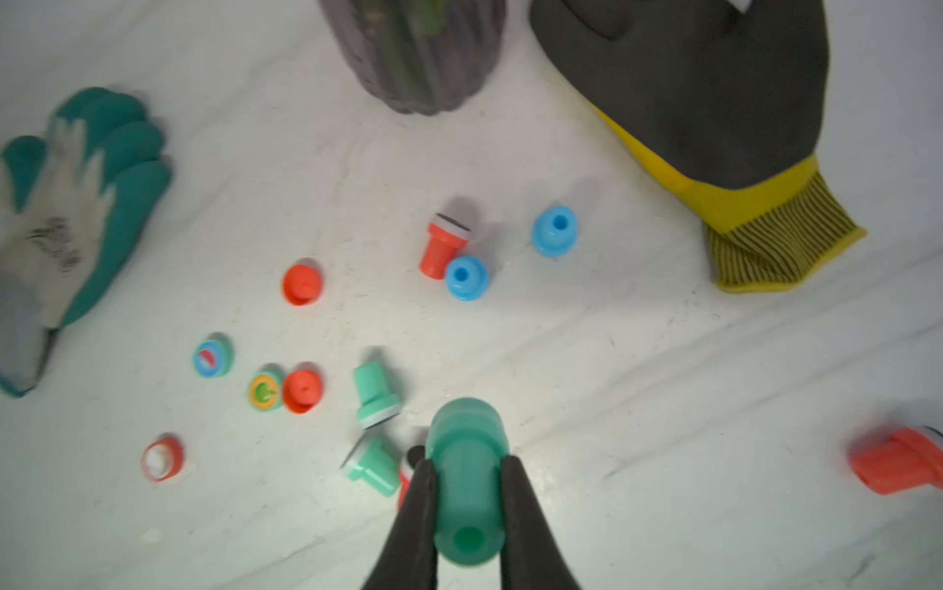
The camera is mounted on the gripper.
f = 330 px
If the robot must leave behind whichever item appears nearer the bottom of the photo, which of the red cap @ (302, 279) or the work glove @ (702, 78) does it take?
the work glove

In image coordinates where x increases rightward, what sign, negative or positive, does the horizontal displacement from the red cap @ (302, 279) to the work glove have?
positive

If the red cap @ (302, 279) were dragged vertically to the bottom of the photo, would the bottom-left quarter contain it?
yes

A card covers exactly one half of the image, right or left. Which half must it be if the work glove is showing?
left

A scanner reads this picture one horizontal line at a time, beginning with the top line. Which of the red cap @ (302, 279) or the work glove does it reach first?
the work glove

